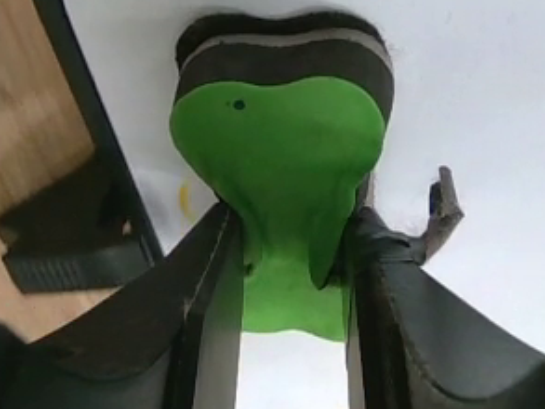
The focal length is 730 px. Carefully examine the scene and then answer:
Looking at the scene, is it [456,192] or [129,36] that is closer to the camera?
[129,36]

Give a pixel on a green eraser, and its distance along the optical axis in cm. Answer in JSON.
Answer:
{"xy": [278, 149], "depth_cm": 12.0}

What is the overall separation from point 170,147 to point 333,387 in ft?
0.347

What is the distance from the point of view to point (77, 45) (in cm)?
12.6

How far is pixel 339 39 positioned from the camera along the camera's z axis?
11.5cm

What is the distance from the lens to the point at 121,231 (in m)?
0.158

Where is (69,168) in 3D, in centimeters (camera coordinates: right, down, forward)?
(-4.9, -0.9, 17.9)

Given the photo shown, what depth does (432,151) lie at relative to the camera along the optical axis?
14.2 cm

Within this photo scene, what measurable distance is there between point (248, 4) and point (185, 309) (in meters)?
0.054

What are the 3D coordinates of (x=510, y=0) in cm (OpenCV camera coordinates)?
(3.9, -3.3, 11.4)

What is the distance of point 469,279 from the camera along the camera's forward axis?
0.172 m

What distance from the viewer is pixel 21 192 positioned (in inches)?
6.82

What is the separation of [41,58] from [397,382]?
118 millimetres

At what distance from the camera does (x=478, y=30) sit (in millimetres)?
119

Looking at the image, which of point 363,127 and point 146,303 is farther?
point 363,127

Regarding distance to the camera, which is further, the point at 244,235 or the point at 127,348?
the point at 244,235

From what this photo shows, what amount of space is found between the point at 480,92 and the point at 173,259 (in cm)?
6.3

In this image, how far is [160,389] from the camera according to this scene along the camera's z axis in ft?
0.222
